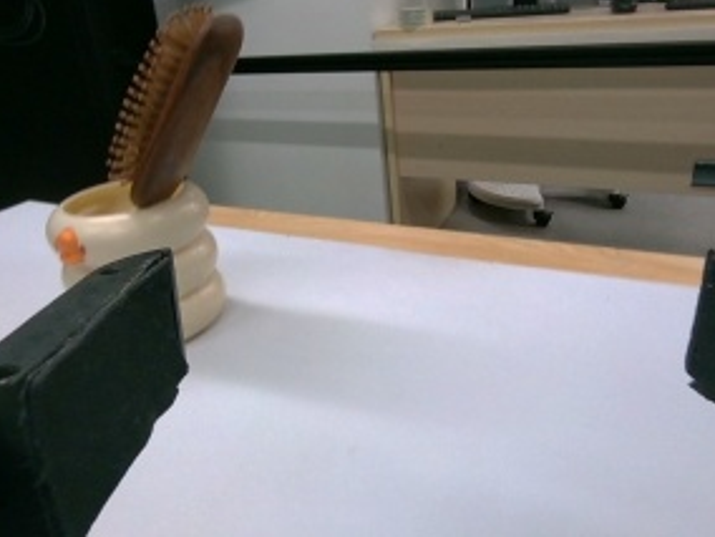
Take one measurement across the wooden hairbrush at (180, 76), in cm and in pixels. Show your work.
Real size ≈ 11.9 cm
Opposite edges: (131, 194), (209, 9)
Size in pixels = sqrt((209 - 131)^2 + (194 - 9)^2) = 201 px
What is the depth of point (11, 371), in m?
0.061
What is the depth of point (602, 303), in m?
0.385
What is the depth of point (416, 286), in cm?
42.9
